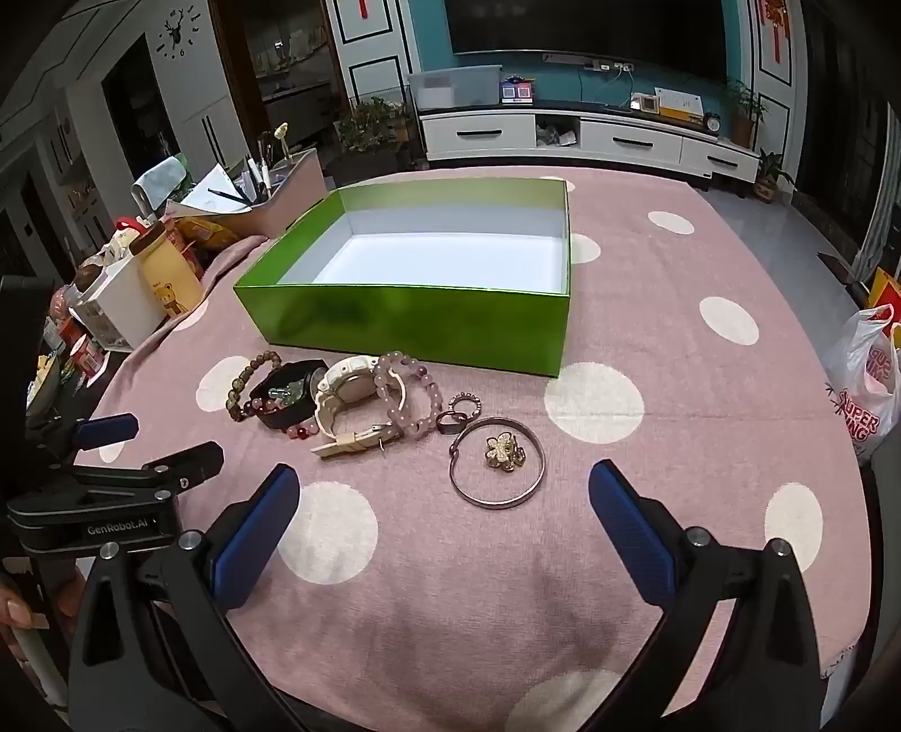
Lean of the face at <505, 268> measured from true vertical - 89 degrees
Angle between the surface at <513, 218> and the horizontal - 89 degrees
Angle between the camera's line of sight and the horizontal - 49 degrees
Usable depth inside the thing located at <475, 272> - 7.1 cm
